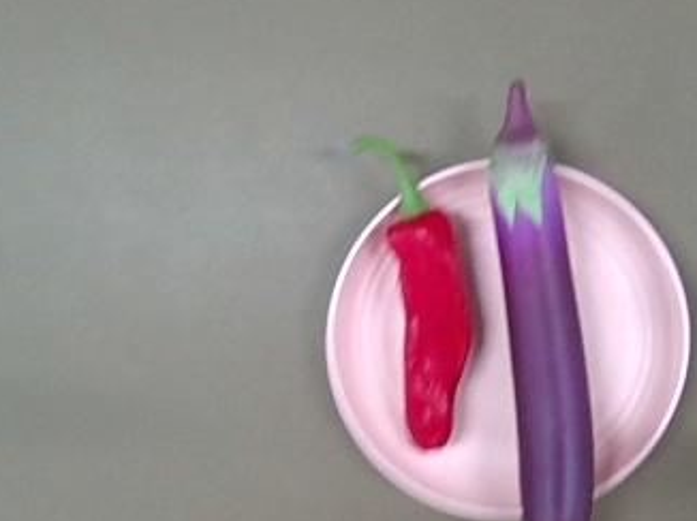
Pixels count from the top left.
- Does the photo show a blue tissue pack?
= No.
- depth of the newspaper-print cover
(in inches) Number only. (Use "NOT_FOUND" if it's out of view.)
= NOT_FOUND
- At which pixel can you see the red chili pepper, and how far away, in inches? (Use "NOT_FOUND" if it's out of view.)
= (435, 329), 17.3 in
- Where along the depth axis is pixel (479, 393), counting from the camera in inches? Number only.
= 18.5
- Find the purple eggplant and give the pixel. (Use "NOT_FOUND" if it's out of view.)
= (546, 361)
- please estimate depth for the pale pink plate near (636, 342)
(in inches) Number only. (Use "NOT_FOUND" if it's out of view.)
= 17.7
